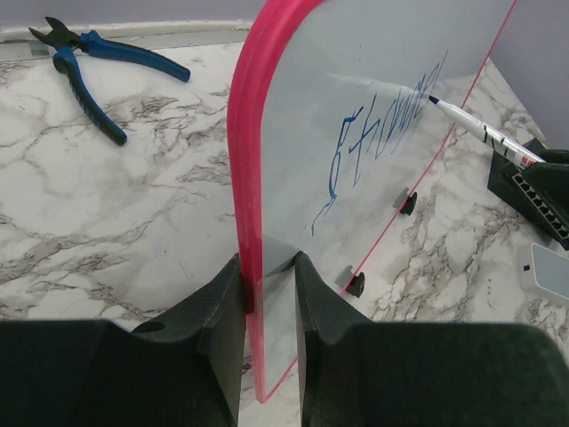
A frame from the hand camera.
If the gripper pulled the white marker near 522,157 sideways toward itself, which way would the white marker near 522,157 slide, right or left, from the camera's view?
Left.
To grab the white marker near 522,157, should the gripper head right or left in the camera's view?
Right.
